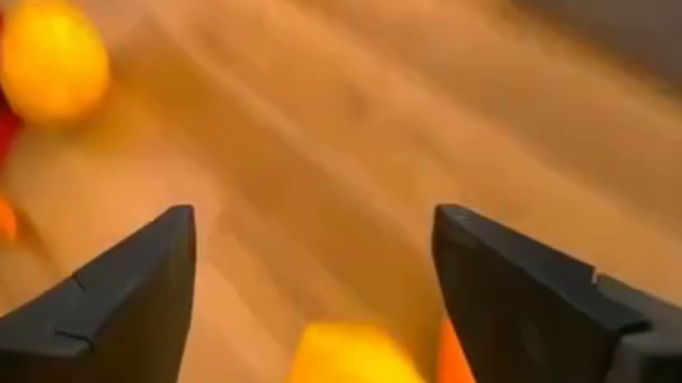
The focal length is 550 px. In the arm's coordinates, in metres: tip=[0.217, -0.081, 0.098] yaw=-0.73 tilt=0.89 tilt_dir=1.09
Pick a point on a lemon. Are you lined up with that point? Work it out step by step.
Lemon: at (352, 380)
Where the gripper would land if it went straight down: (386, 321)
Gap right in the image ≈ -0.008 m
Gap up in the image ≈ -0.023 m
Image right, in the arm's axes = (cos(yaw), sin(yaw)) = (cos(-0.73), sin(-0.73)) = (0.745, -0.667)
Image up, in the arm's axes = (-sin(yaw), cos(yaw)) = (0.667, 0.745)
Move = gap right × image right + gap up × image up = -0.008 × (0.745, -0.667) + (-0.023) × (0.667, 0.745) = (-0.021, -0.012) m
New position = tip + move = (0.217, -0.081) + (-0.021, -0.012) = (0.196, -0.093) m
Distance to move = √((-0.021)² + (-0.012)²) = 0.024 m
Lined up (within 0.02 m)? 0.024 ≥ 0.02, so no
